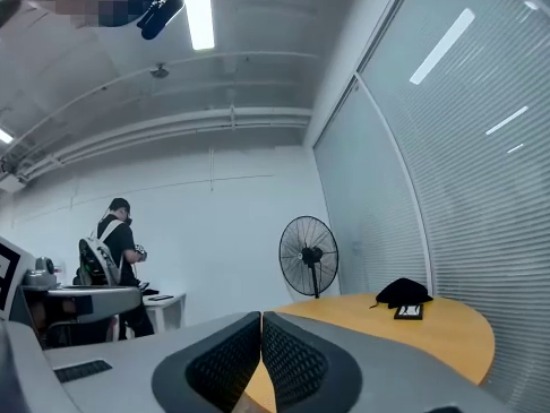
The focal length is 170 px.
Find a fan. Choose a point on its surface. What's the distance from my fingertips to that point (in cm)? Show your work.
Where the fingertips would meet: pixel (255, 310), depth ≈ 10.7 cm
Fan: pixel (307, 251), depth ≈ 161.1 cm
Forward = object depth - fingertip depth = 161.1 - 10.7 = 150.4 cm
Right of the fingertips ≈ 40.1 cm
Down from the fingertips ≈ 15.5 cm
Distance = √(forward² + right² + down²) = √(150.4² + 40.1² + 15.5²) = 156.4 cm
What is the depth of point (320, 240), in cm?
159.6
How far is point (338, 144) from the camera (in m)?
1.454
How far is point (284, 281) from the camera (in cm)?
188.5
